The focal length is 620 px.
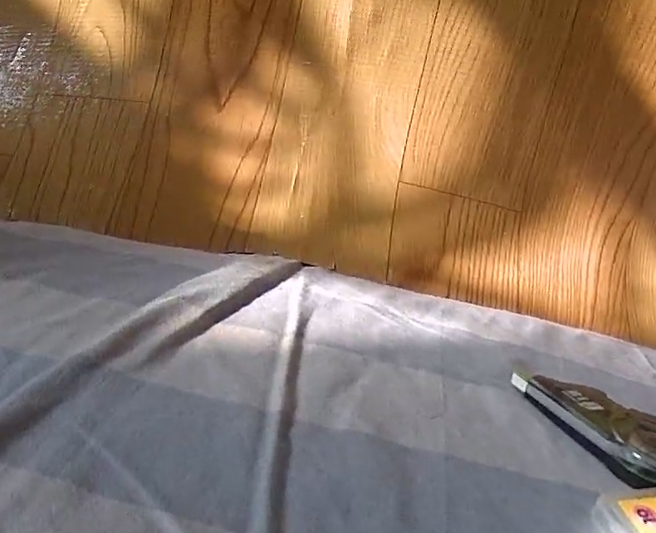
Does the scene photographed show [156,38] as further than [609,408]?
Yes

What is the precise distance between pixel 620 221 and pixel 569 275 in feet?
0.205

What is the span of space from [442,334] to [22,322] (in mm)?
210

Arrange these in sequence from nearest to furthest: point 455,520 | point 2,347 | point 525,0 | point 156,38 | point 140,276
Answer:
point 455,520 < point 2,347 < point 140,276 < point 525,0 < point 156,38

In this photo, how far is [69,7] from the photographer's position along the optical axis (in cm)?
40.3

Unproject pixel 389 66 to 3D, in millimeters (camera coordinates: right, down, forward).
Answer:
(40, -137, 404)

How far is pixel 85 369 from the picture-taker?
8.88 inches

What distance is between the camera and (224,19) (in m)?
0.403

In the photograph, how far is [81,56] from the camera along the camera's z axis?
408 mm

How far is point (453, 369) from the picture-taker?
0.287 meters

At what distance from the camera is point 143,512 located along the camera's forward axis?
0.548ft

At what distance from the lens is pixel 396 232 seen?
1.320 feet

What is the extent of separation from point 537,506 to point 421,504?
4.6 cm

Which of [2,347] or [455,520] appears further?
[2,347]

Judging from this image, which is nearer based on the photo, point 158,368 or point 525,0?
point 158,368

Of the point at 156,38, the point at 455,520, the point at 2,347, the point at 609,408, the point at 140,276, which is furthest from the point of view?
the point at 156,38

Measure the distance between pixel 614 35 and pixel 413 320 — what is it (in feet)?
0.807

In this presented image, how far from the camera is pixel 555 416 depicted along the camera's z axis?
258mm

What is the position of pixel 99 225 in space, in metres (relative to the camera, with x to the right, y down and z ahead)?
(-0.144, -0.031, 0.376)

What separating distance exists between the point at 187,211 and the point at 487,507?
0.882 feet

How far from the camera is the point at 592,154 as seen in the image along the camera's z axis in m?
0.407

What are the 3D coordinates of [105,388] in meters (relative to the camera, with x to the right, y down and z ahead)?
(-0.084, 0.043, 0.220)

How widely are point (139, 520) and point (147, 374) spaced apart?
0.078m
